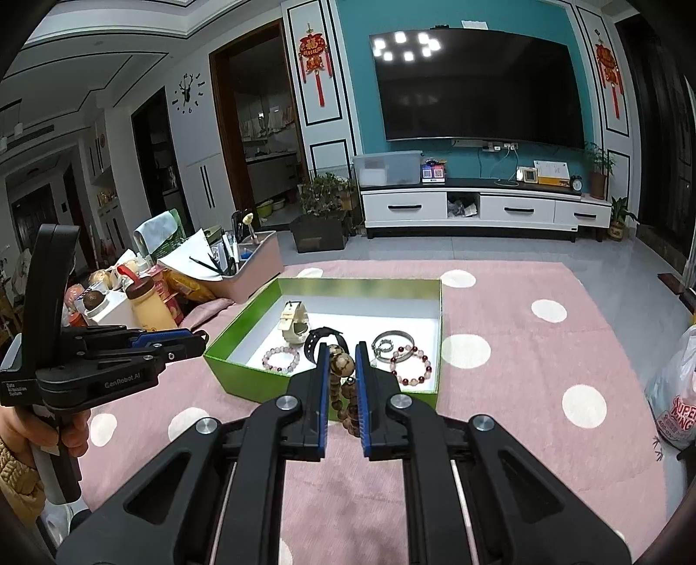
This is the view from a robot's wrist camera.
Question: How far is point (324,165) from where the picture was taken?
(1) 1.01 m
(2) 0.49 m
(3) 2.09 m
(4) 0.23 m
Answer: (3) 2.09 m

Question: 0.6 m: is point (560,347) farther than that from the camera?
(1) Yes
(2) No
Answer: (2) No

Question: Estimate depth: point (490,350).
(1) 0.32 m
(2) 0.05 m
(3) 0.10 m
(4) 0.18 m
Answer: (1) 0.32 m

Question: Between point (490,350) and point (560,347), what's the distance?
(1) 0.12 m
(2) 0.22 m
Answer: (1) 0.12 m

